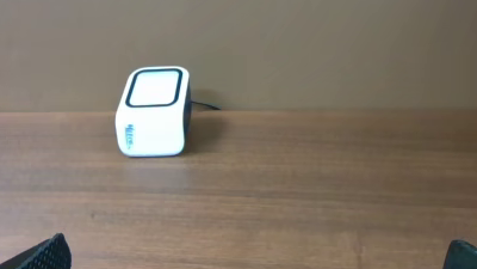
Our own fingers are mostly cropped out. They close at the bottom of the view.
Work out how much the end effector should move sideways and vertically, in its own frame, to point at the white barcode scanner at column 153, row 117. 13.6 cm to the left, then 13.9 cm down.
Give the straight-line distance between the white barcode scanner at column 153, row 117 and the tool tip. 43.0 cm.
